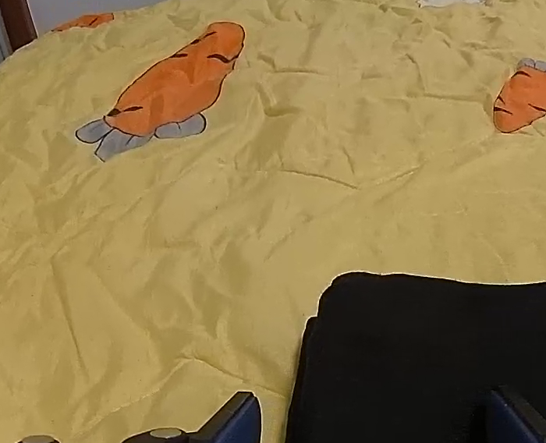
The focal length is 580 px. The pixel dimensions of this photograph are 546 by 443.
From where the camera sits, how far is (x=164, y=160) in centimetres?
34.0

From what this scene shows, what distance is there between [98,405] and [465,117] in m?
0.255

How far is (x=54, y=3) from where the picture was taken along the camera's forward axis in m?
1.277

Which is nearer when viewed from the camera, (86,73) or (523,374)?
(523,374)

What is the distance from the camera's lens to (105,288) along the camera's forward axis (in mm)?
254

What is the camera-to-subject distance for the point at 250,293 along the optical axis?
9.30 inches

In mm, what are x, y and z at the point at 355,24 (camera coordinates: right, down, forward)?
(68, -174, 494)

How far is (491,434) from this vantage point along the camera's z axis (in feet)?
0.396

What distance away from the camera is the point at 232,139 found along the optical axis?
34.5 centimetres

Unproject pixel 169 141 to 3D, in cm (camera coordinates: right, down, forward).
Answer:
(-6.5, -5.0, 35.9)

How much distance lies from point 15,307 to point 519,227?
23.4 cm

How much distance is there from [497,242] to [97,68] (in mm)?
401

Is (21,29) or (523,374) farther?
(21,29)

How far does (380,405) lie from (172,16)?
564 millimetres

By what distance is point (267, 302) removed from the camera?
0.754 ft

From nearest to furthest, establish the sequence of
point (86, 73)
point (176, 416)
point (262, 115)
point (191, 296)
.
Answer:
1. point (176, 416)
2. point (191, 296)
3. point (262, 115)
4. point (86, 73)

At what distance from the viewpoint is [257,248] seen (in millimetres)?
259

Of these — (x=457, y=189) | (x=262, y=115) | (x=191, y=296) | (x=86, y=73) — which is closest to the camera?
(x=191, y=296)

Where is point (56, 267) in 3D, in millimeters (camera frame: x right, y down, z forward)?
(-106, 21, 273)

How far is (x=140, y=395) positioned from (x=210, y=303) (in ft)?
0.163

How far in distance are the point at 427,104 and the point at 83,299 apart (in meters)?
0.232

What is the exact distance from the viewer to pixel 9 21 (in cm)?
125.0

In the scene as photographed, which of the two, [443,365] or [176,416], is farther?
[176,416]
